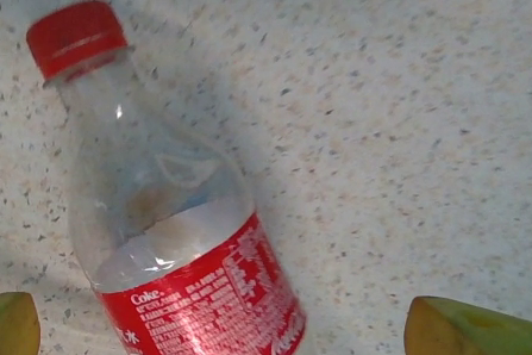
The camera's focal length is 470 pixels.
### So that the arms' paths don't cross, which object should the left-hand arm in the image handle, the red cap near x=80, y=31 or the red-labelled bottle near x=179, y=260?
the red cap

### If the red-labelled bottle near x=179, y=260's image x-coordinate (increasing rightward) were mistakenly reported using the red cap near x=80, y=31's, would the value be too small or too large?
too small

